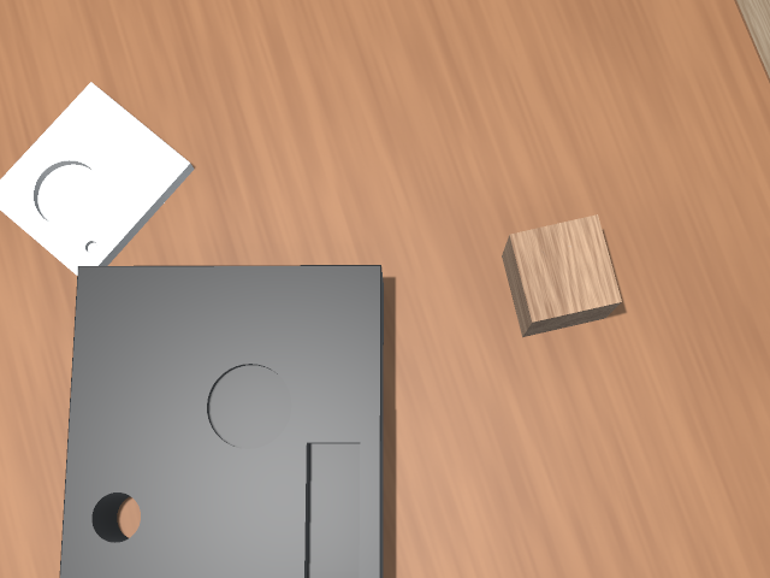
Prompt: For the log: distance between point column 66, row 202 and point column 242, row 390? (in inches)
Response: roughly 5 inches

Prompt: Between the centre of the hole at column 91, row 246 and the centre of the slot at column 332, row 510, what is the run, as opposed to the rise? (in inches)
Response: roughly 6 inches

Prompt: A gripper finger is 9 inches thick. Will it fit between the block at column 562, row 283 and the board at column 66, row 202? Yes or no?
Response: no

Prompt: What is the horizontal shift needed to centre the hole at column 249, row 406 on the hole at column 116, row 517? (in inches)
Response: roughly 3 inches

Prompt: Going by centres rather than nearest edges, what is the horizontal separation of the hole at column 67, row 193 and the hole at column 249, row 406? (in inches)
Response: roughly 5 inches

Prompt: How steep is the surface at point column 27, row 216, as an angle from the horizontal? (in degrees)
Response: roughly 0°

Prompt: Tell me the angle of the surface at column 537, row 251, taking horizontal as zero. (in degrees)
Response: roughly 0°

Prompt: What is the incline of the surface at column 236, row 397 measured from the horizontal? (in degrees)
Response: roughly 0°

